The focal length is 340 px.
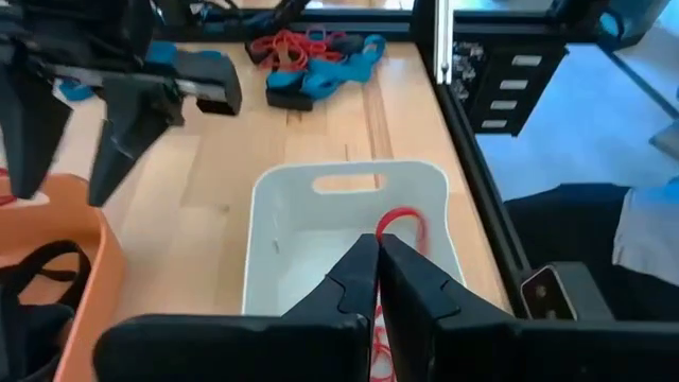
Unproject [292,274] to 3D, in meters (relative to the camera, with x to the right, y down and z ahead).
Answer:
(-0.041, 0.065, 0.280)

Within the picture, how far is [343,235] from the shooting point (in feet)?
0.999

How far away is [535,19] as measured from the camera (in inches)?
21.49

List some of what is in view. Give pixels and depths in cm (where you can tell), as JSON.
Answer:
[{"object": "whitish basket", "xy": [319, 212], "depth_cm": 28.7}, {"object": "red rubber band", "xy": [401, 221]}]

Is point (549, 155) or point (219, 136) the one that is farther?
point (549, 155)

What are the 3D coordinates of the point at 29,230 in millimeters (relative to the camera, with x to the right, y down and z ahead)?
(-242, 28, 263)

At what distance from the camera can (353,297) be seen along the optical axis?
6.8 centimetres

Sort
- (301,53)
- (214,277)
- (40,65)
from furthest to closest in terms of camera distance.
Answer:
(301,53)
(214,277)
(40,65)

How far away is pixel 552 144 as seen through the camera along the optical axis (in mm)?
1568

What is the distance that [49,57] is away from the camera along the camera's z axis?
199mm

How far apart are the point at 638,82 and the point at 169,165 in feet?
8.351

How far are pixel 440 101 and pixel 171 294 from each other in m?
0.370

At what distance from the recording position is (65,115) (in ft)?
0.745

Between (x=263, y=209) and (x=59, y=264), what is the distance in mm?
179

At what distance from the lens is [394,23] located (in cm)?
53.3

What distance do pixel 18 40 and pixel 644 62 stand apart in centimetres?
290.1

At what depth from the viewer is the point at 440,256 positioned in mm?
260
